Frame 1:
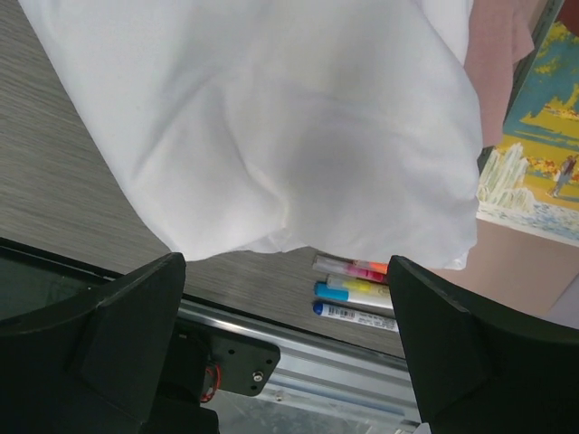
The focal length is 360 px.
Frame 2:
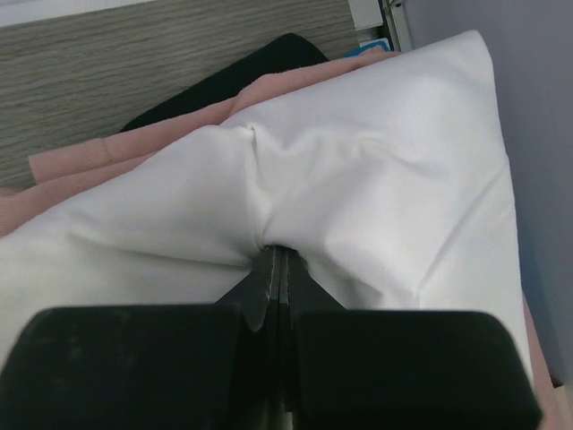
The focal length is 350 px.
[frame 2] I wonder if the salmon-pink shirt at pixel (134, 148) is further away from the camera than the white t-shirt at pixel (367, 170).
Yes.
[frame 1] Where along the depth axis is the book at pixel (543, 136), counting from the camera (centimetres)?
25.6 cm, roughly.
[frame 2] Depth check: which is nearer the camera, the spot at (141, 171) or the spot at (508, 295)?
The spot at (141, 171) is nearer.
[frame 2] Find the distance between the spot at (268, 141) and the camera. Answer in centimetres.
13.2 cm.
